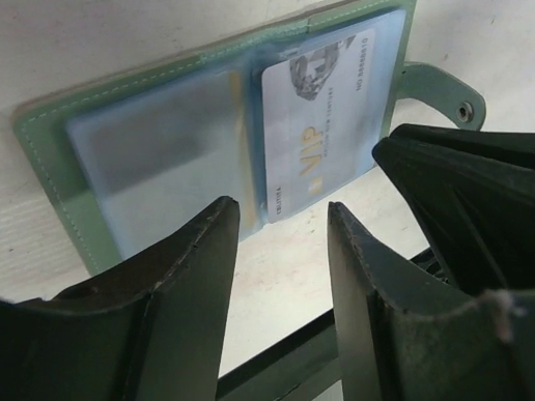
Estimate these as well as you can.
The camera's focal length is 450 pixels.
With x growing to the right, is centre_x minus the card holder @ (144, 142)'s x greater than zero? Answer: yes
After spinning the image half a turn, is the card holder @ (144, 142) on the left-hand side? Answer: no
